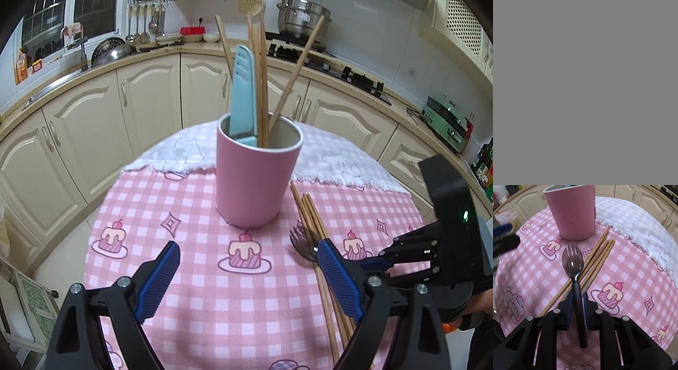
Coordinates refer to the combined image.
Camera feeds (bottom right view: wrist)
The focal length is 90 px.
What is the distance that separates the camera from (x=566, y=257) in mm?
132

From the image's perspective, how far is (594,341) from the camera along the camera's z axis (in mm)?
112

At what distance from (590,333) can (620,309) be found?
0.060m

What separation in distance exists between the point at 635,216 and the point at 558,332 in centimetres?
33.5

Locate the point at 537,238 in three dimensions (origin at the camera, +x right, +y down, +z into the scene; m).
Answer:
(-0.116, -0.094, 0.177)

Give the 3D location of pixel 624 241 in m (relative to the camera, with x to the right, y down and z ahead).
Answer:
(0.081, -0.072, 0.158)

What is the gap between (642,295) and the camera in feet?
0.417

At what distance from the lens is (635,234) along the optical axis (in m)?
0.159

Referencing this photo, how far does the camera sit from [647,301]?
123 millimetres

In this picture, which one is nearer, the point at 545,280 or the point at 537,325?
the point at 537,325

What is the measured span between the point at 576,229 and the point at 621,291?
128 millimetres

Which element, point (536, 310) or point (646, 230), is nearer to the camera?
point (536, 310)

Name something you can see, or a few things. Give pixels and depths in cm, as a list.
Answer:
- pink cup (574,212): 10.1 cm
- spork (572,261): 13.0 cm

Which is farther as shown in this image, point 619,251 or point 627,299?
point 619,251

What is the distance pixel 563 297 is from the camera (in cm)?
13.5

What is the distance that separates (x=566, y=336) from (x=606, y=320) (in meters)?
0.089

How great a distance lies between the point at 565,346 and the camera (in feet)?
0.365

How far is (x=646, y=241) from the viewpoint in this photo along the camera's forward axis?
153mm
